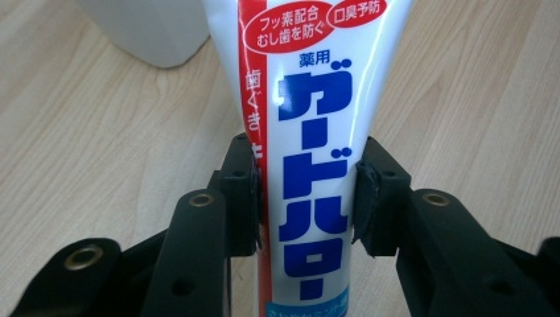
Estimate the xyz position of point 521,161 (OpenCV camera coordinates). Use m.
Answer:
(0.144, 0.002, 0.169)

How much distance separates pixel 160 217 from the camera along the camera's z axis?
164mm

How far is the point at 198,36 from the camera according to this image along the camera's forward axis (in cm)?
19.0

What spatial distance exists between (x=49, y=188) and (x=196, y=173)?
0.088 meters

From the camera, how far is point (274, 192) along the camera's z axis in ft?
0.297

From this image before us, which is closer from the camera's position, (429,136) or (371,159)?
(371,159)

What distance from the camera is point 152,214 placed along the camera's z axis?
0.164 meters

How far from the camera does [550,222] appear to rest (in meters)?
0.159

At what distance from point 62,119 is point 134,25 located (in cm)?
7.8

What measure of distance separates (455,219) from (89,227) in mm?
180

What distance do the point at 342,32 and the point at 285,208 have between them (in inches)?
2.13

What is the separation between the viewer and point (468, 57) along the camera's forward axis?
0.618 feet

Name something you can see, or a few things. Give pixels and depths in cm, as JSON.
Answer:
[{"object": "toothpaste tube", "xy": [311, 132], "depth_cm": 8.5}]

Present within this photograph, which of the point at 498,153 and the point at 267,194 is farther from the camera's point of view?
the point at 498,153

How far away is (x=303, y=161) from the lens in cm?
8.8

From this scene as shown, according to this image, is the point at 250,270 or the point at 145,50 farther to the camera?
the point at 145,50

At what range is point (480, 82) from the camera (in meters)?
0.183

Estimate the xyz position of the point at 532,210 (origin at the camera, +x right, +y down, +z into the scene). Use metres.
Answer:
(0.144, 0.030, 0.161)
